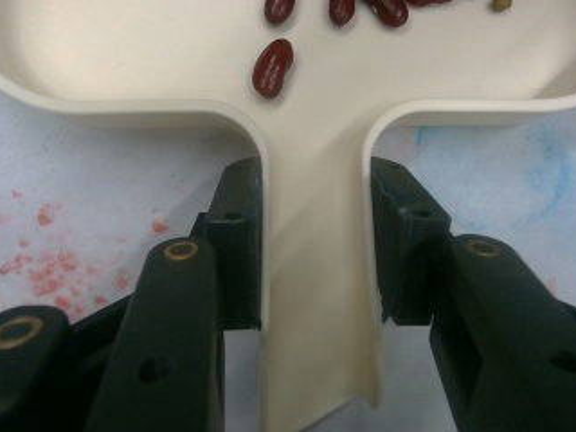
What's the camera depth reading for the point @ <270, 67>? Roughly 10.0 centimeters.
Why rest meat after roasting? Resting lets the meat hold on to more of its juices when it is cut.
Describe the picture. A black two-jaw gripper holds the handle of a cream-coloured scoop or dustpan with dark red beans in it, above a pale surface with red and blue marks.
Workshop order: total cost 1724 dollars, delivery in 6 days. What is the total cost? The total cost is 1724 dollars.
Which of point <423, 382> and point <449, 269> is at the greater distance from the camera? Point <423, 382>.
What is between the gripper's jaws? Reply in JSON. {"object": "pale handle", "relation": "between", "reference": "black gripper jaws"}
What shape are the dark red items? They are rounded, elongated ovals, like kidney beans.
